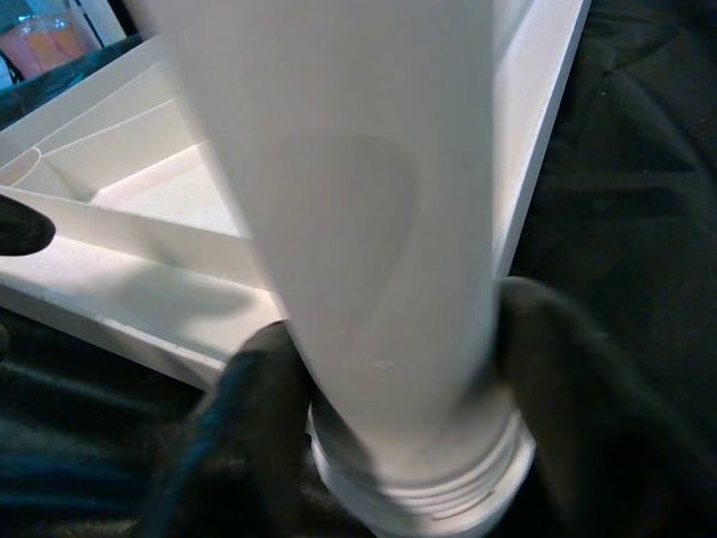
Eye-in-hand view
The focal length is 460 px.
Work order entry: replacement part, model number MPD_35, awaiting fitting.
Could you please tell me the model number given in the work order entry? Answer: MPD_35
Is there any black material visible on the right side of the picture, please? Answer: Yes, there is.
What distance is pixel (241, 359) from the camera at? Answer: 7.3 centimeters
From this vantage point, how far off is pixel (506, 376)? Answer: 7.9 centimeters
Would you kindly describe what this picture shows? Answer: A smooth white cylindrical object with a ridged end is held between dark gripper fingers, above a white compartmented tray and black sheeting.
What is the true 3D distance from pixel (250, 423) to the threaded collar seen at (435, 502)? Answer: 4.5 centimeters
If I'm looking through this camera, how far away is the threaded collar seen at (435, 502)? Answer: 8.7 centimeters
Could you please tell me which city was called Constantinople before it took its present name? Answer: Istanbul
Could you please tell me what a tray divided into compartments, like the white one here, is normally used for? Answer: Sorting and holding small items
